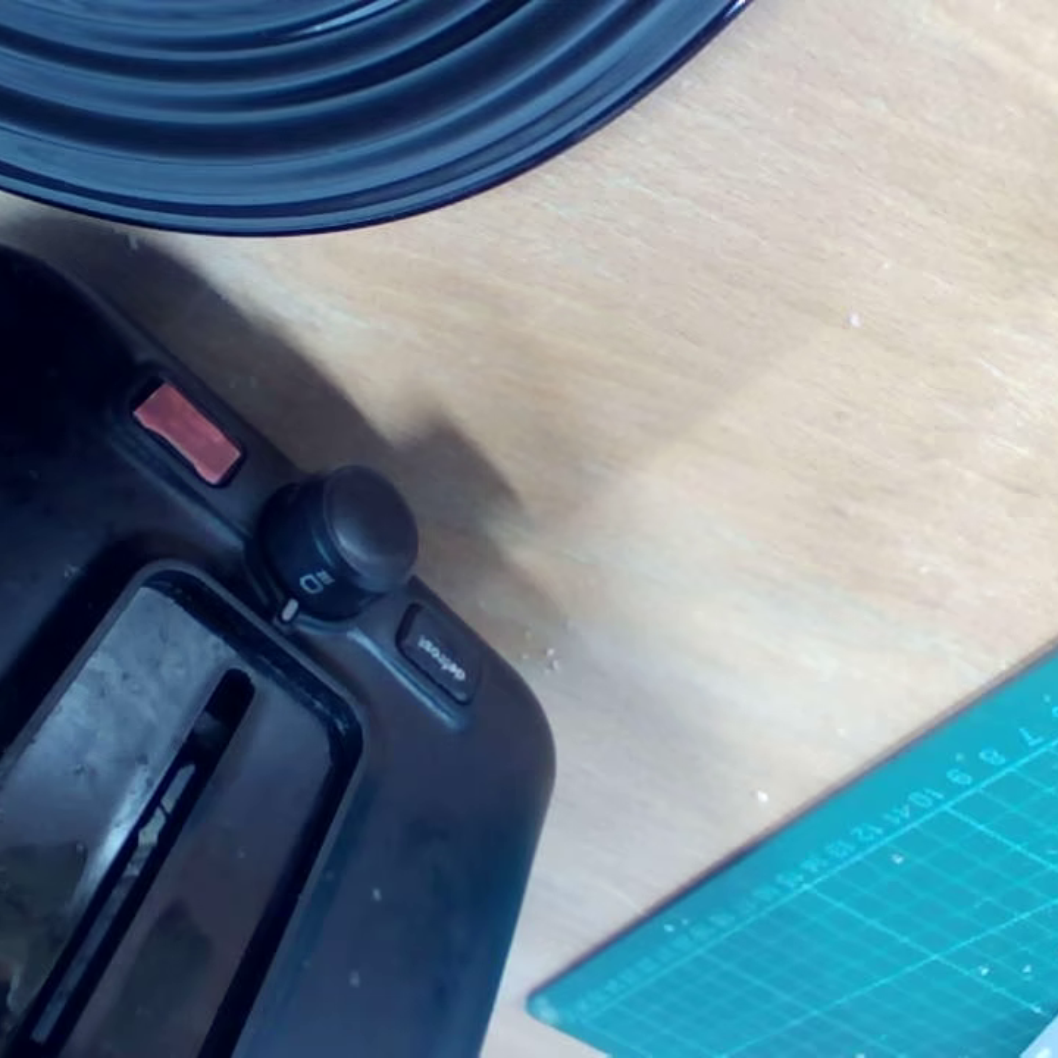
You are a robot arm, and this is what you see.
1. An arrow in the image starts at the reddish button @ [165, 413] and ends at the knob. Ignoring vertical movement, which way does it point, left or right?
Right.
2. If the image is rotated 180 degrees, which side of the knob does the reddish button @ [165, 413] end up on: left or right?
Right.
